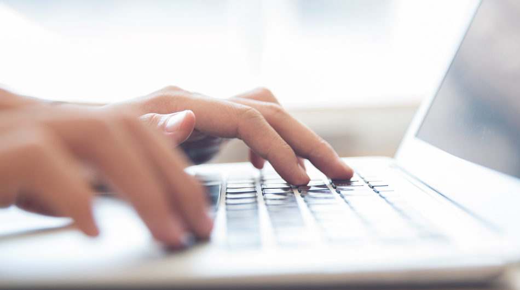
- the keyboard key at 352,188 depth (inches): 8
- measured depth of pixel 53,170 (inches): 5
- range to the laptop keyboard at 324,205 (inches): 7
